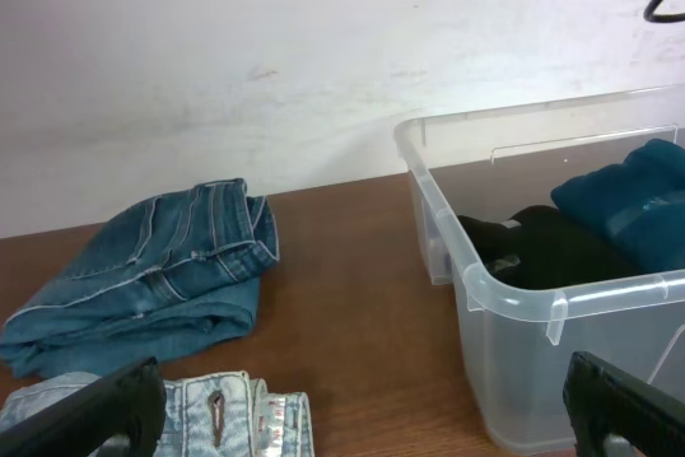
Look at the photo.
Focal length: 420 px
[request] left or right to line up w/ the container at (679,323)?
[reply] Right
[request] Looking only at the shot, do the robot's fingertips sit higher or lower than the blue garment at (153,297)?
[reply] Lower
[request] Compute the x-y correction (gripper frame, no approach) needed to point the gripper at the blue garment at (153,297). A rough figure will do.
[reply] Left: 18 cm / down: 13 cm
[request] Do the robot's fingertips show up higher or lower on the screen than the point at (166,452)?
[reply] Higher
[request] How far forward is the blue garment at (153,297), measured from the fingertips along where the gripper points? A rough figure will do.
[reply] 21 cm
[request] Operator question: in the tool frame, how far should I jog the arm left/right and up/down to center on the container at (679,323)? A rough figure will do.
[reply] Right: 14 cm / down: 5 cm
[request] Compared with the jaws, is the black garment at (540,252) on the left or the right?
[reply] Right
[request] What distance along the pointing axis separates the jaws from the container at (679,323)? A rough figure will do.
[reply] 8 cm
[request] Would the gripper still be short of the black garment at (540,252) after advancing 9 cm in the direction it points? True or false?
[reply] True
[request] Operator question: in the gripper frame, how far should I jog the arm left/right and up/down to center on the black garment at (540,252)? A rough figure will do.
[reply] Right: 13 cm / down: 8 cm
